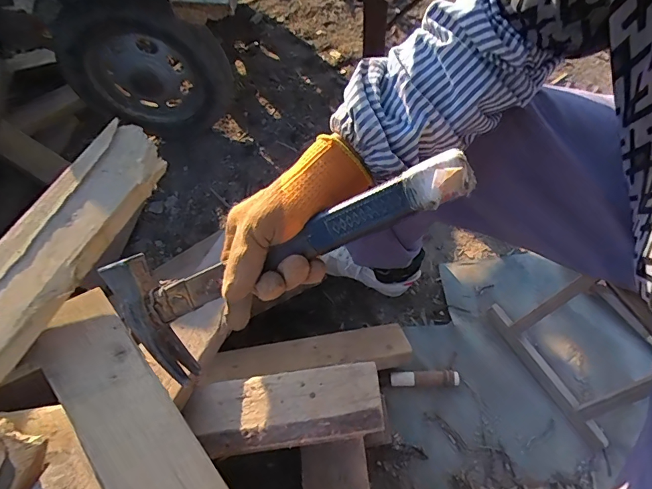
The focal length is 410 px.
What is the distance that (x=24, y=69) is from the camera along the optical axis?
1.177m

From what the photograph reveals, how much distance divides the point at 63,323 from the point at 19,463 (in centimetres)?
15.5

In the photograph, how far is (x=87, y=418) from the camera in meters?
0.444

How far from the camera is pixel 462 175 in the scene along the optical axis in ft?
1.012

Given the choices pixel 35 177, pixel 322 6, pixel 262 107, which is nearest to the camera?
pixel 35 177

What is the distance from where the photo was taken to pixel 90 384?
0.467 metres

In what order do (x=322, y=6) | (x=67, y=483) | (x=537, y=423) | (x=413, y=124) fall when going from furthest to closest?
(x=322, y=6), (x=537, y=423), (x=67, y=483), (x=413, y=124)

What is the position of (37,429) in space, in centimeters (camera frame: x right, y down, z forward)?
(-36.0, 23.3, 54.7)

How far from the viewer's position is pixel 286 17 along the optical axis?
1351 mm

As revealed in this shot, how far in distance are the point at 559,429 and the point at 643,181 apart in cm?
58.8

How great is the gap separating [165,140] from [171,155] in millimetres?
53

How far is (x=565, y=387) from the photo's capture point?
2.437 ft

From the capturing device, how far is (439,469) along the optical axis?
0.705 m

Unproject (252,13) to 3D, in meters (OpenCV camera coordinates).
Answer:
(-0.234, -0.751, 1.349)

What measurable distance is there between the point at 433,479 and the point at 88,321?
0.599 m

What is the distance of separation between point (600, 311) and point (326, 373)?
59.9 cm

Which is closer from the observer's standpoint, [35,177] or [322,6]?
[35,177]

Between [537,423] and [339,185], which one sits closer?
[339,185]

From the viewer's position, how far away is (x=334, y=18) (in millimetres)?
1306

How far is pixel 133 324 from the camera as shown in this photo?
1.296 ft

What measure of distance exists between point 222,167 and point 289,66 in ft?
1.343

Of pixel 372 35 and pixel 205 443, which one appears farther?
pixel 372 35

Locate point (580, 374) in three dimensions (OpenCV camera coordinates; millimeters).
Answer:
(492, 250, 745)
